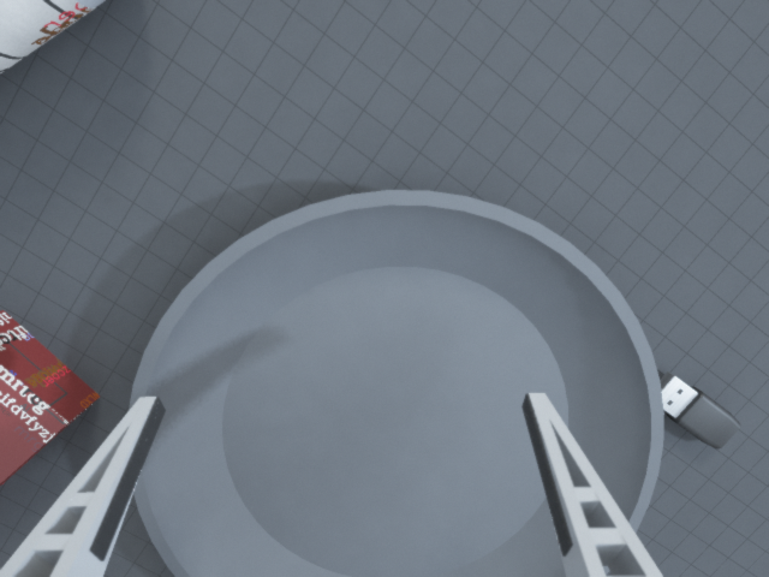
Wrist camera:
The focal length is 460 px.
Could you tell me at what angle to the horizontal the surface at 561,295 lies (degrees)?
36°
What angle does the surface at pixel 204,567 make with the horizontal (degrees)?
44°
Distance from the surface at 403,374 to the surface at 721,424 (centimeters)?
12 cm
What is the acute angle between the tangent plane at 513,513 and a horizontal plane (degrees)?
0°
